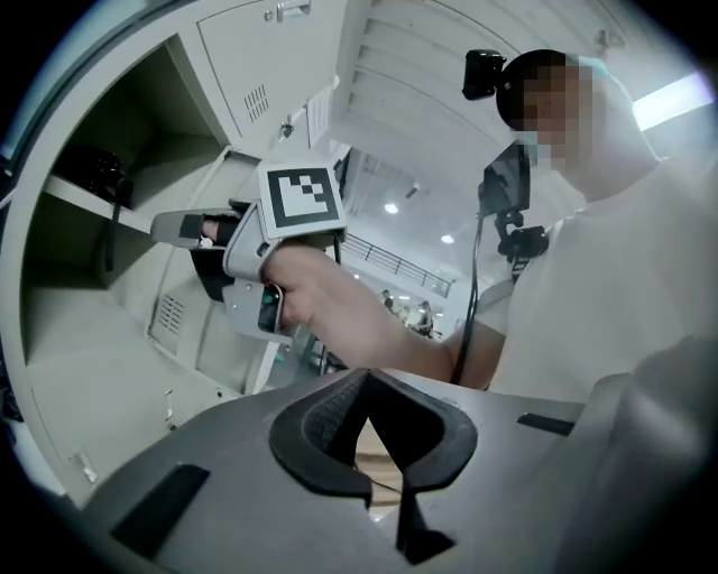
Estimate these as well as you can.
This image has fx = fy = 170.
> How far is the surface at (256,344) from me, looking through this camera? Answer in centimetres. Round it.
24
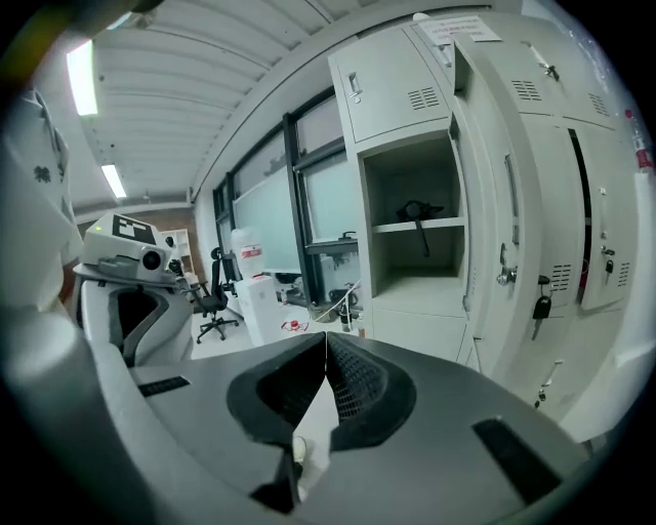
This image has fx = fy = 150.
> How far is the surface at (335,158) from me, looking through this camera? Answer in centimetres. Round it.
126
